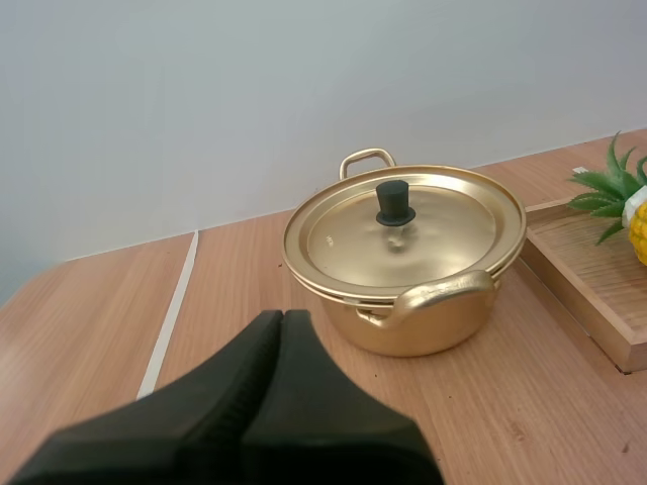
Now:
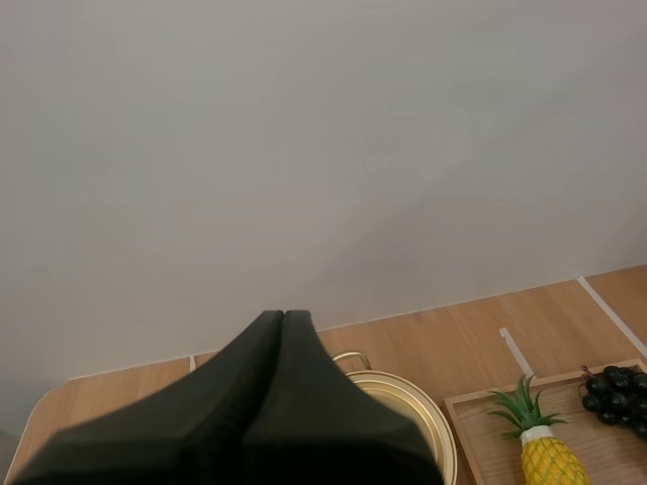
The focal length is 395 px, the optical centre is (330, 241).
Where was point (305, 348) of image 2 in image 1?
on the gripper
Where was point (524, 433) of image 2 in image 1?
[628, 203]
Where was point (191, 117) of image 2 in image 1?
out of view
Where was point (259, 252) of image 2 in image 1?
[257, 55]
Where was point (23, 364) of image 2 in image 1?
[15, 233]
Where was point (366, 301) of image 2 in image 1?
[395, 148]
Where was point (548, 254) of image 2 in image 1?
[625, 71]
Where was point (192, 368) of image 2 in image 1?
[193, 237]
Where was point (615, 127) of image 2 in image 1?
out of view
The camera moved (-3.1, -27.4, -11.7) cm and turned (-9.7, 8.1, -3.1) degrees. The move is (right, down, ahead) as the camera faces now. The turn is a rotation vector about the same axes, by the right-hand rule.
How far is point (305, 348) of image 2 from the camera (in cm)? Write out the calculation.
In image 1: it moves with the camera, so can't triangulate
Depth ≈ 9.6 cm
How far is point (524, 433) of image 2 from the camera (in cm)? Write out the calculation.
In image 1: (628, 203)
Lens distortion: small
Corrected for the turn = (628, 203) rotated by (9.7, -8.1, 3.1) degrees = (558, 154)
Parallax in y = 154 - 433 = -279 px
Pixels from centre = 154 - 241 = -87 px
Depth = (focal length * move down - pixels from centre * move ahead) / parallax = (395 * (-27.4) - (-87) * (-11.7)) / (-279) = (-10823 - 1017.9) / (-279) = -11840.9 / (-279) = 42.4 cm
